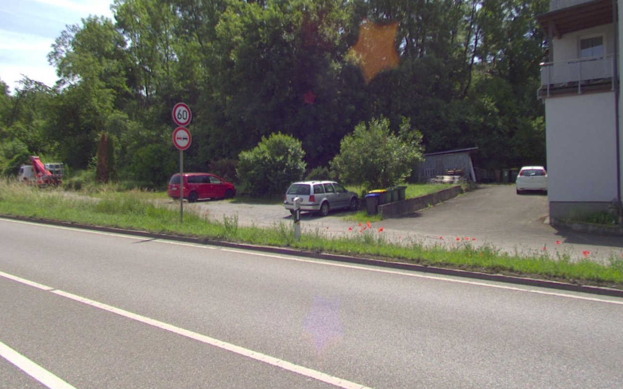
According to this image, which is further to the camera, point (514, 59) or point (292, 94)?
point (514, 59)

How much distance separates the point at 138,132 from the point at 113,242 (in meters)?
53.9

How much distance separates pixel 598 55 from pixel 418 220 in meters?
9.64

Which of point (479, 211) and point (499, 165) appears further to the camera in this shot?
point (499, 165)

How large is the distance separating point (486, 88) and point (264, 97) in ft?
63.2

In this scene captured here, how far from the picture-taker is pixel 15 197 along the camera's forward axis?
22002 mm

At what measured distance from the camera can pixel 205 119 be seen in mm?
46880

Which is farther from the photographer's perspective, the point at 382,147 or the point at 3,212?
the point at 382,147

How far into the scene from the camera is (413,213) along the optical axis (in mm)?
21757

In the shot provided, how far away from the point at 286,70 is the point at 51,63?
56.1 metres

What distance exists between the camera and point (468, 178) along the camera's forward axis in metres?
33.1

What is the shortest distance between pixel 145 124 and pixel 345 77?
26435 millimetres

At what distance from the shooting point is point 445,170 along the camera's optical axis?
1330 inches

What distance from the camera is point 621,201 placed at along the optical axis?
651 inches

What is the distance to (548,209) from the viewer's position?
70.6 ft

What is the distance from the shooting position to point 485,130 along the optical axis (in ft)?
125

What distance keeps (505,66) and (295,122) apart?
21.4 metres

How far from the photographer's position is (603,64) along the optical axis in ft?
54.3

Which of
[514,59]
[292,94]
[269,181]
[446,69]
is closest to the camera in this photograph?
[269,181]

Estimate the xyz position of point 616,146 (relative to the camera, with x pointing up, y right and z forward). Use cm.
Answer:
(158, 1023, 1655)

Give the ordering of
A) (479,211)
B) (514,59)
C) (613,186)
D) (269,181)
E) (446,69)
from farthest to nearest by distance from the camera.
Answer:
1. (514,59)
2. (446,69)
3. (269,181)
4. (479,211)
5. (613,186)

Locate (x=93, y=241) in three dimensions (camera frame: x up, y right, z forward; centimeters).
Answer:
(-106, -500, 1095)

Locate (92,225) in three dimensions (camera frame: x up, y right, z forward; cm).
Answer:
(-85, -615, 1340)
